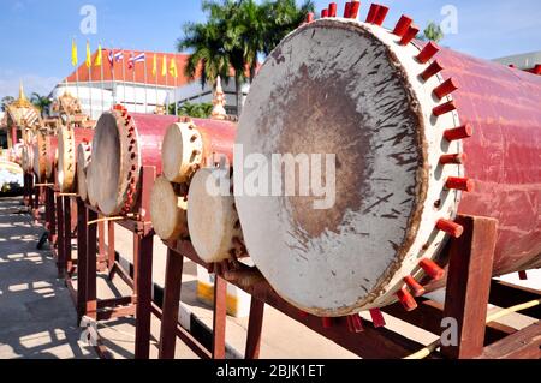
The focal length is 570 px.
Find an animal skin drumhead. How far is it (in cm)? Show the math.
Location: (343, 168)
Endpoints: (338, 315), (345, 19)
Size in the image = sqrt((345 - 338)^2 + (315 - 19)^2) = 296 px
True size: about 88.5 cm
Depth = focal length * true size / size in the image = 570 * 88.5 / 296 = 170.4 cm
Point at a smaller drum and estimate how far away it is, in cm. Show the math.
Location: (214, 216)
Endpoints: (206, 168), (220, 261)
Size in the image = sqrt((220 - 206)^2 + (261 - 168)^2) = 94 px
True size: about 37.1 cm
Depth = focal length * true size / size in the image = 570 * 37.1 / 94 = 225.0 cm
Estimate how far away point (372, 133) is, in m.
1.60
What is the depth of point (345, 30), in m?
1.67
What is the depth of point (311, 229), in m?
1.80
